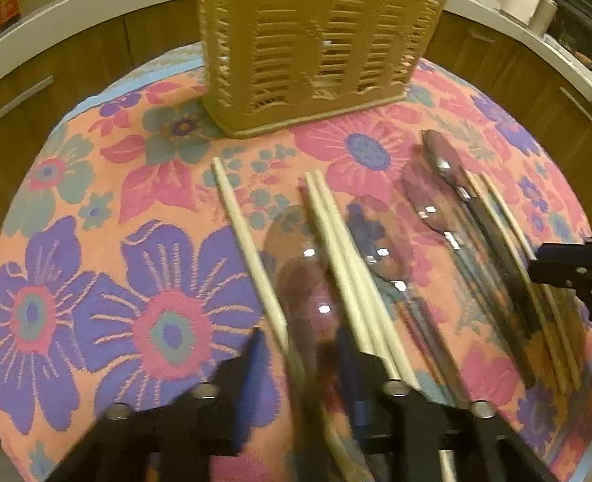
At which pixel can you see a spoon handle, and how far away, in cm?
(313, 447), 10.5 cm

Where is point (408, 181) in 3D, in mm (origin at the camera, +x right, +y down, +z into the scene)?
(78, -42, 192)

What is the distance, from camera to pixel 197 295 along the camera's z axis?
135 mm

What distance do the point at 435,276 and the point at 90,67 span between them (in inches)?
16.94

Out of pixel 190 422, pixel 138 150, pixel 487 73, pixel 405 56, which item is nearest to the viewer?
pixel 190 422

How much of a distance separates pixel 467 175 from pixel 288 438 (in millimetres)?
225

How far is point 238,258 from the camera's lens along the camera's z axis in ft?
0.484

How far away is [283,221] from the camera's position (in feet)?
0.530

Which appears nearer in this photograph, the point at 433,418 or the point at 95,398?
the point at 433,418

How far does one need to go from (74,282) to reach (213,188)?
100mm

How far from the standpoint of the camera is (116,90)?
216 millimetres

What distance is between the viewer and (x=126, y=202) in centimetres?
15.6

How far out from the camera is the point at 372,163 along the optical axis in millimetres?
195

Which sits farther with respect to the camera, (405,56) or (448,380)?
(405,56)

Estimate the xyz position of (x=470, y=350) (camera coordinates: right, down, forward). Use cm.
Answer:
(10.0, 6.1, 13.7)

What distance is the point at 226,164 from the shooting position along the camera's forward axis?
178 millimetres

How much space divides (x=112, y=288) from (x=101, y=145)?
120mm

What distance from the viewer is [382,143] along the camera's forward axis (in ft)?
0.684
